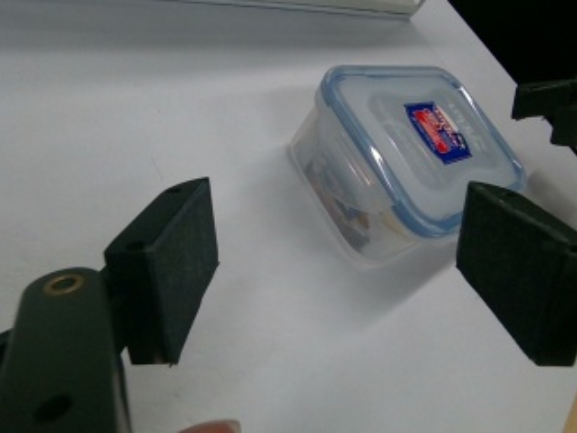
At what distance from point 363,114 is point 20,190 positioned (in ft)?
0.436

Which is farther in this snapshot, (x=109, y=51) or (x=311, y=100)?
(x=311, y=100)

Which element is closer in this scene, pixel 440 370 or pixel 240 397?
pixel 240 397

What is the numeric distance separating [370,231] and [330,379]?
0.066 metres

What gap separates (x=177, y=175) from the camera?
0.170 meters

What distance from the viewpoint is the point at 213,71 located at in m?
0.215

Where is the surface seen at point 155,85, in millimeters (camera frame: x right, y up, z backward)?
(-63, 63, -190)

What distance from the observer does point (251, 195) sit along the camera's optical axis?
18.4 centimetres

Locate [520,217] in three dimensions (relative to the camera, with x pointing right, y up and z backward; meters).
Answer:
(0.051, 0.000, -0.083)

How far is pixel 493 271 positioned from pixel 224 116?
152 millimetres

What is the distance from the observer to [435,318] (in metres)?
0.199

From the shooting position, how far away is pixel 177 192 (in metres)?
0.100

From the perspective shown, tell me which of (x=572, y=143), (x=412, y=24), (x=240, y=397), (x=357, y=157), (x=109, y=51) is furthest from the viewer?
(x=412, y=24)

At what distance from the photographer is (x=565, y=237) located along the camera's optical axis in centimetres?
7.4

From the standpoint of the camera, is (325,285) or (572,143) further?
(572,143)

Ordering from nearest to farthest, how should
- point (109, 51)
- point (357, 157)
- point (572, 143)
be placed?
point (357, 157) < point (109, 51) < point (572, 143)

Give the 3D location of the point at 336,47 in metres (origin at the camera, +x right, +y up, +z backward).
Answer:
(0.036, 0.127, -0.291)

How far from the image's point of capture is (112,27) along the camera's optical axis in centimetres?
19.6

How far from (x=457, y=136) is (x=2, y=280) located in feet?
0.645

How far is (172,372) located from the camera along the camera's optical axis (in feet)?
0.429

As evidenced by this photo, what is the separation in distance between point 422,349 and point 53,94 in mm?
198

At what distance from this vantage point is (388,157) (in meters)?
0.161

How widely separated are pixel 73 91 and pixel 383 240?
0.149 metres
